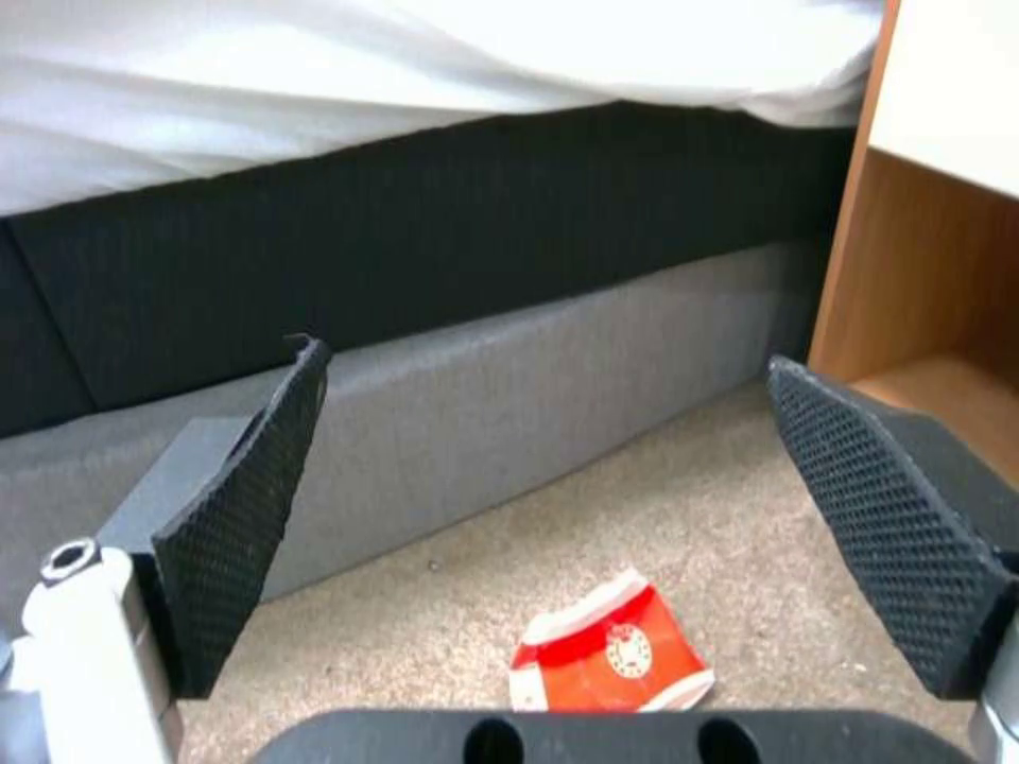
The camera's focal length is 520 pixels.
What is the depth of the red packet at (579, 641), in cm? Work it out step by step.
True size ≈ 13.8 cm
Opposite edges: (521, 643), (684, 638)
Size in pixels = √((684 - 521)² + (643 - 638)²) = 163 px
Distance = focal length × true size / size in pixels = 520 × 13.8 / 163 = 44.0 cm
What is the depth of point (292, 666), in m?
0.461
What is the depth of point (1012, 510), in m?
0.075
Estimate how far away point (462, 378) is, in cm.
47.2
